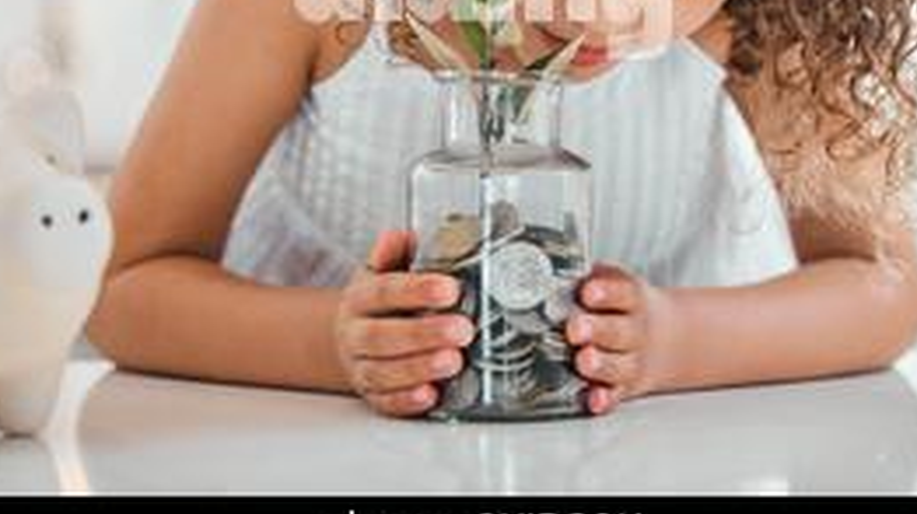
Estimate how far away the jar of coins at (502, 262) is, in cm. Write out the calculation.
Edge pixels: (498, 71), (498, 421)
True span ≈ 14.5 cm
Apparent span = 421 - 71 = 350 px
Focal length ≈ 2250 px
Depth = focal length · true span / apparent span = 2250 · 14.5 / 350 = 93.2 cm
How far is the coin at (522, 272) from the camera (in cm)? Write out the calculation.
Edge pixels: (521, 241), (521, 311)
True span ≈ 2.9 cm
Apparent span = 311 - 241 = 70 px
Depth = focal length · true span / apparent span = 2250 · 2.9 / 70 = 93.2 cm
